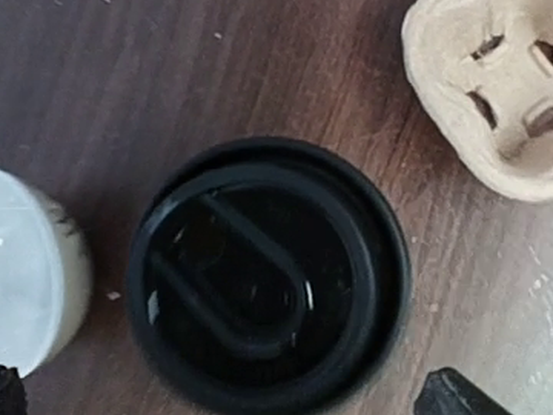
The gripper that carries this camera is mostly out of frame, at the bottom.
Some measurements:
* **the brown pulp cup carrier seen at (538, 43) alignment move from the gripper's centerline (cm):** right by 15.8, then up by 3.7
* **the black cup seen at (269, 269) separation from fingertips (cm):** 4.9
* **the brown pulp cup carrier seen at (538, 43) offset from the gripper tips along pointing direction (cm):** 16.0
